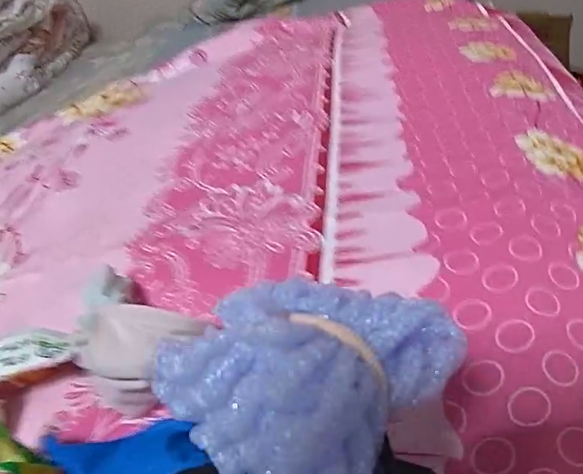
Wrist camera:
- How far away does the white-green packet at pixel (16, 355) sit from the point where this was shot? Reply in plain English.
- It's 0.199 meters away.
- In three-dimensional space, how far apart are the surface at (113, 467) and the white-green packet at pixel (16, 355)? Reply in plain English.
- roughly 0.102 meters
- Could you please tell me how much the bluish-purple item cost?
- I can't tell its price from the photo.
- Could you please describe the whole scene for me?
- A bed or similar flat surface is covered with a pink patterned fabric with flowers, circles and a ruffle-like print. In the foreground there is a bunched, bluish-purple foam-like item with a pale band, next to a light grey item, a white and green packet and something bright blue. More fabric is visible in the background.
- Find the depth of the point at pixel (128, 348). Reply in plain English.
- About 0.170 meters from the camera.
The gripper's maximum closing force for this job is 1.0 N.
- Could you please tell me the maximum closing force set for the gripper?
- 1.0 N
- How far does the camera sit from the surface at (527, 146)? Reply in plain English.
- 0.247 meters, roughly.
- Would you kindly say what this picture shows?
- It shows several small items, including a bluish-purple bunched one, lying on a pink patterned fabric.
